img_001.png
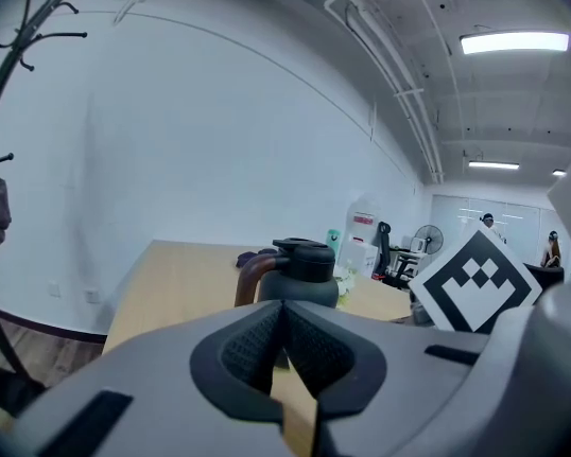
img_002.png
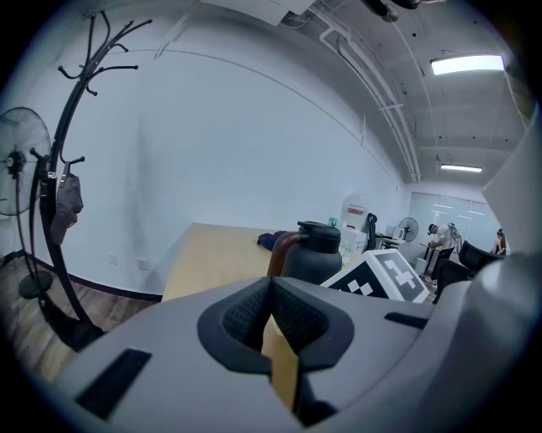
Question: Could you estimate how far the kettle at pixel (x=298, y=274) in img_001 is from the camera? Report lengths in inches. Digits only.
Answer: 9.1

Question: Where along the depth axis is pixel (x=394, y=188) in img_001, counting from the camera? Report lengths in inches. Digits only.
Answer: 95.7

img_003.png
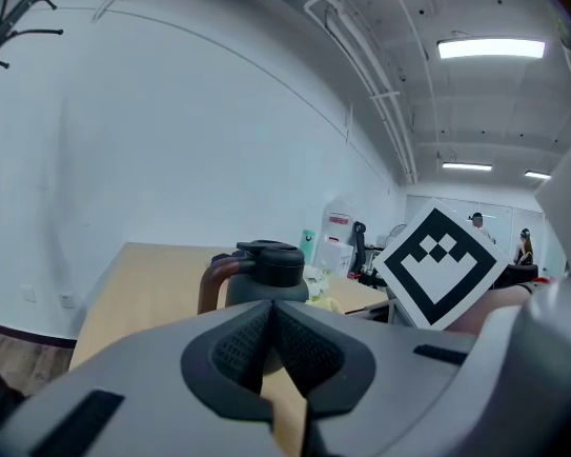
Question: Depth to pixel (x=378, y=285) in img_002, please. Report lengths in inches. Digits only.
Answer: 3.0

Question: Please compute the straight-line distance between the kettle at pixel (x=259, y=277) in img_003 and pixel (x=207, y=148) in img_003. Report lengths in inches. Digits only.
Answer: 37.8

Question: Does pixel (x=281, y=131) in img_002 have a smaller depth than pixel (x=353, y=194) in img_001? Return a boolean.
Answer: true

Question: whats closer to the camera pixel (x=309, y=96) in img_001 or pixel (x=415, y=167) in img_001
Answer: pixel (x=309, y=96) in img_001

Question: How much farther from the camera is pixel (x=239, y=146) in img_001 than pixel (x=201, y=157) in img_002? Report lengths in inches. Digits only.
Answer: 5.0

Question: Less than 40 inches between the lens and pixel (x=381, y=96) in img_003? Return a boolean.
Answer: false

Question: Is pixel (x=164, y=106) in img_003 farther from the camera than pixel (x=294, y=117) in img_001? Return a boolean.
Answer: false

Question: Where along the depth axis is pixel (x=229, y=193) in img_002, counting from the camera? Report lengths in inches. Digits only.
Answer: 37.8

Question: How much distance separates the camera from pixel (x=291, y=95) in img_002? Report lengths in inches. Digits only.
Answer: 41.2

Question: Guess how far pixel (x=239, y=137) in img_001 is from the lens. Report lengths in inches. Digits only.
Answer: 36.7

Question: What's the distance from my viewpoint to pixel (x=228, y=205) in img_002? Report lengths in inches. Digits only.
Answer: 38.2

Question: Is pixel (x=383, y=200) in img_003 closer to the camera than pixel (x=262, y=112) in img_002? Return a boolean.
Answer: false

